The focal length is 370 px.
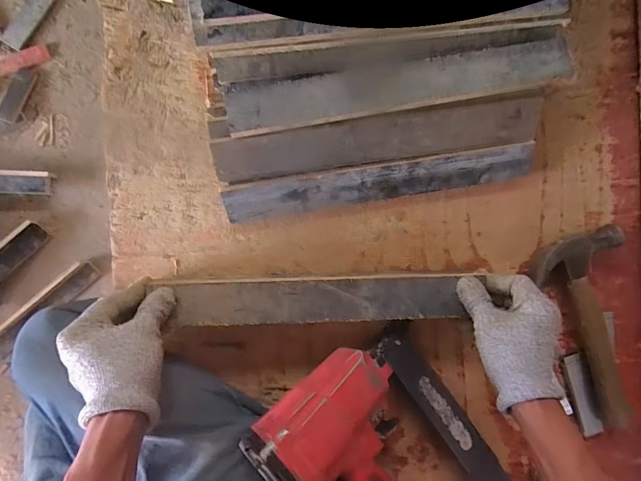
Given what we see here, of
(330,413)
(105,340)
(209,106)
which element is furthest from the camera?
(209,106)

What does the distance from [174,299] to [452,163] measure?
13.68 inches

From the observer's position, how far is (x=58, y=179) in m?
1.095

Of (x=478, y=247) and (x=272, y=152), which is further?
(x=478, y=247)

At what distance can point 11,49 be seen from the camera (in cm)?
102.9

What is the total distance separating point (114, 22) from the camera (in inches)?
17.84

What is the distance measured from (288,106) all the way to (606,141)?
40.2 centimetres

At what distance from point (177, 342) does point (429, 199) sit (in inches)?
14.02

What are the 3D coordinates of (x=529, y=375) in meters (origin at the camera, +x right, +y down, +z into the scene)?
(0.184, 0.119, 0.323)

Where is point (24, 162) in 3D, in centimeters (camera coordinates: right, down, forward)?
(-84.7, -22.4, 105.8)

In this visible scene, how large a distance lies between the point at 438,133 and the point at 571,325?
29.1 cm

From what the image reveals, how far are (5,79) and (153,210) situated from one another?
0.984m

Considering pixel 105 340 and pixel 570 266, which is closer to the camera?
pixel 105 340

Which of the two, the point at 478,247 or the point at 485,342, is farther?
the point at 478,247

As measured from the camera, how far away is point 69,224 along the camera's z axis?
112.8 centimetres

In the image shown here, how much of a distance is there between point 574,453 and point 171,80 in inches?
21.92

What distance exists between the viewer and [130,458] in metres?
0.308

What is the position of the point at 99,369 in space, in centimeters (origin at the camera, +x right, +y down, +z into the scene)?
(-18.9, 11.0, 31.5)

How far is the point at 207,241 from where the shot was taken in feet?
1.511

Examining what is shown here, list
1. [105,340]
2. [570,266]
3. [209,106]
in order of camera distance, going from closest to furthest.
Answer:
1. [105,340]
2. [209,106]
3. [570,266]

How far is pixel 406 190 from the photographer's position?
0.443 m

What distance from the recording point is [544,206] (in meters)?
0.467

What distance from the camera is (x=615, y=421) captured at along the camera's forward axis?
0.479m
